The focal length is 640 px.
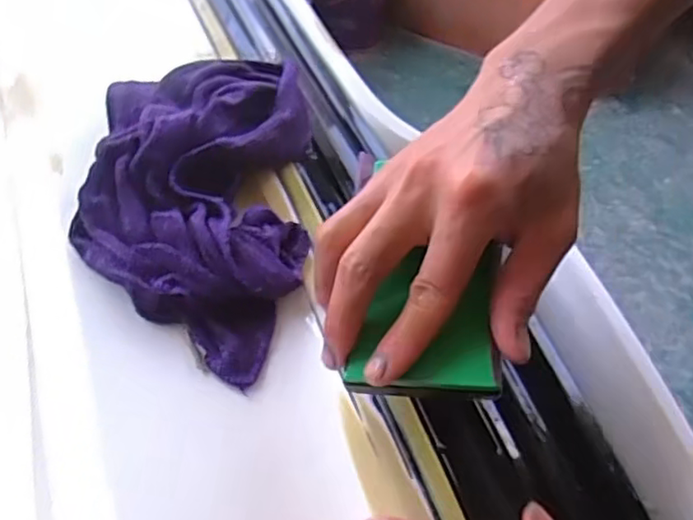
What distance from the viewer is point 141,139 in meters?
0.363

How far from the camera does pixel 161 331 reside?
34.4 centimetres

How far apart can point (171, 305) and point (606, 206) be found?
5.747 feet

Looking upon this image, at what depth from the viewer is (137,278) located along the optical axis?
0.341 m

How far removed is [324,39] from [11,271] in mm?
303

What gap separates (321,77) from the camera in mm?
500

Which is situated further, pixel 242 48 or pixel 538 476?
pixel 242 48

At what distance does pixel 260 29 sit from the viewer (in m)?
0.535

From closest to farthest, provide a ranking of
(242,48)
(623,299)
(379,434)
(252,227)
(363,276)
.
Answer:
(363,276)
(379,434)
(252,227)
(242,48)
(623,299)

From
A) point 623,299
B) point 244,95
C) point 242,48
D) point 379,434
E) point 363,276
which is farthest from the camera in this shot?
point 623,299

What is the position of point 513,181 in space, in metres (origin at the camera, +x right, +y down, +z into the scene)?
(0.071, -0.033, 0.272)

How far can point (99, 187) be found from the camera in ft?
1.182

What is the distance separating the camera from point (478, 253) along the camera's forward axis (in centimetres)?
27.4

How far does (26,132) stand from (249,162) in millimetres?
178

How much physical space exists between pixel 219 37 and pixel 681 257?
1.558 metres

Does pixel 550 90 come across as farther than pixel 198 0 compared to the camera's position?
No

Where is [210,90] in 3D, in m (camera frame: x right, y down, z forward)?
(-0.087, -0.108, 0.406)

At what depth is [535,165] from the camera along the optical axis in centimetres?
28.0

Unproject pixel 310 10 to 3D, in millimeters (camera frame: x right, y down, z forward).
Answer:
(-31, -219, 562)

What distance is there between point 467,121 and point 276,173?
6.08 inches

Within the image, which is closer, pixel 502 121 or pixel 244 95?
pixel 502 121

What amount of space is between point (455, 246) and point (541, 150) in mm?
60

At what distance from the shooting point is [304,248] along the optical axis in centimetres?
37.6
